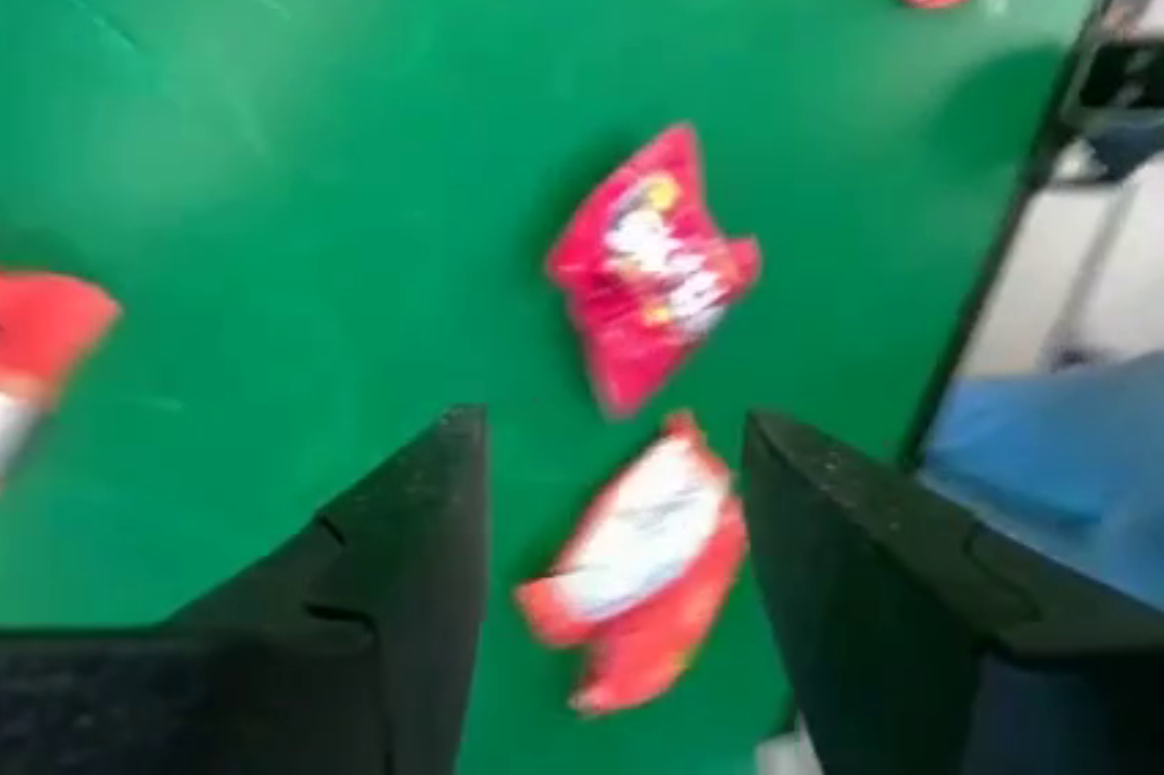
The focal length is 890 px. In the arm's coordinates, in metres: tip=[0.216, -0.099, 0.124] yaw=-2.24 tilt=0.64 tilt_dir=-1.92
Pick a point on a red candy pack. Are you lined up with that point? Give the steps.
Red candy pack: at (650, 269)
Going straight down, the gripper lands at: (275, 300)
Gap right in the image ≈ 0.099 m
Gap up in the image ≈ 0.002 m
Image right, in the arm's axes = (cos(yaw), sin(yaw)) = (cos(-2.24), sin(-2.24)) = (-0.620, -0.784)
Image up, in the arm's axes = (-sin(yaw), cos(yaw)) = (0.784, -0.620)
Move = gap right * image right + gap up * image up = 0.099 * (-0.620, -0.784) + 0.002 * (0.784, -0.620) = (-0.060, -0.079) m
New position = tip + move = (0.216, -0.099) + (-0.060, -0.079) = (0.156, -0.178) m
Distance to move = sqrt((-0.060)^2 + (-0.079)^2) = 0.099 m
Lined up (within 0.02 m)? 0.099 >= 0.02, so no
